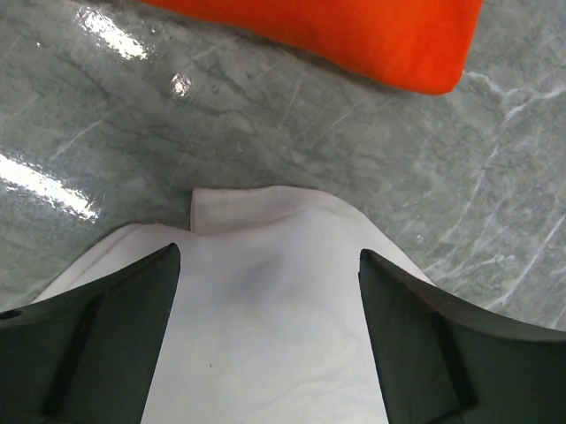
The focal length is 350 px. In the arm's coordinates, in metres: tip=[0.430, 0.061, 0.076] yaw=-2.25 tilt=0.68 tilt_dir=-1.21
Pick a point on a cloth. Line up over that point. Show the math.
Cloth: at (266, 342)
Where the gripper would land: (231, 213)
Offset right in the image ≈ 0.023 m
Offset up in the image ≈ -0.101 m
Image right, in the arm's axes = (cos(yaw), sin(yaw)) = (cos(-2.25), sin(-2.25)) = (-0.628, -0.778)
Image up, in the arm's axes = (-sin(yaw), cos(yaw)) = (0.778, -0.628)
Move = offset right × image right + offset up × image up = 0.023 × (-0.628, -0.778) + (-0.101) × (0.778, -0.628) = (-0.093, 0.046) m
Target = tip + move = (0.430, 0.061) + (-0.093, 0.046) = (0.337, 0.107) m
Length of the move = √((-0.093)² + 0.046²) = 0.104 m
Already lined up (within 0.02 m)? 0.104 ≥ 0.02, so no
